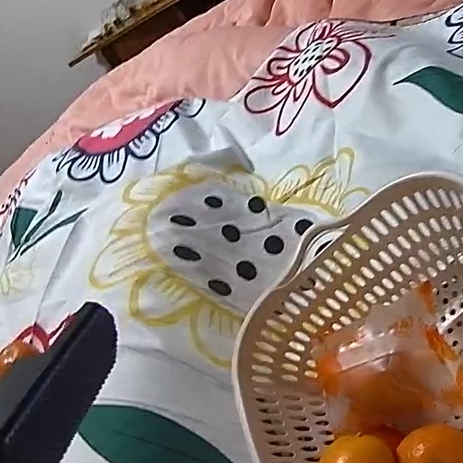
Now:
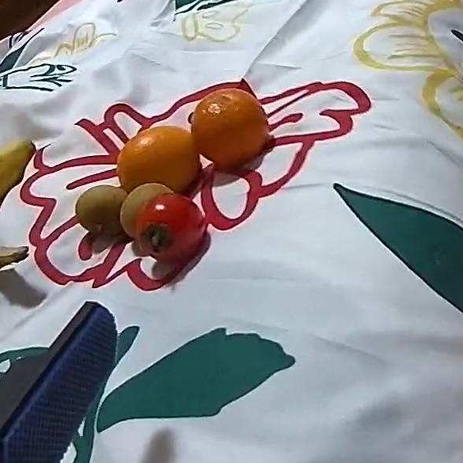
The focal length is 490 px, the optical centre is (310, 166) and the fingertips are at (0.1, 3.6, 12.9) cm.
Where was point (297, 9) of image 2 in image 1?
[64, 244]
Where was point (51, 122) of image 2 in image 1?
out of view
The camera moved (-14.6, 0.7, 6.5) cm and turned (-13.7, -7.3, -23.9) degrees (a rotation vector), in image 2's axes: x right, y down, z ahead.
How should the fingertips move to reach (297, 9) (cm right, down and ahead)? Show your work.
Same point in image 1: (64, 244)
Lens distortion: too large to triangulate
Depth by eye ≈ 33.6 cm
Right of the camera ≈ -1.0 cm
Down from the camera ≈ -11.1 cm
Offset = (right, down, depth) - fingertips = (-1.0, -11.1, 33.6) - (0.1, 3.6, 12.9) = (-1.1, -14.7, 20.7) cm
Would closing now pinch that exact spot? no
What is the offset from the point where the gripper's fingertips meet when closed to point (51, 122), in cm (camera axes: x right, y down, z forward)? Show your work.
Same point in image 1: out of view, so can't triangulate
Depth by eye ≈ 29.9 cm
Right of the camera ≈ -17.6 cm
Down from the camera ≈ -3.0 cm
Offset = (right, down, depth) - fingertips = (-17.6, -3.0, 29.9) - (0.1, 3.6, 12.9) = (-17.7, -6.6, 17.0) cm
Would closing now pinch that exact spot? no
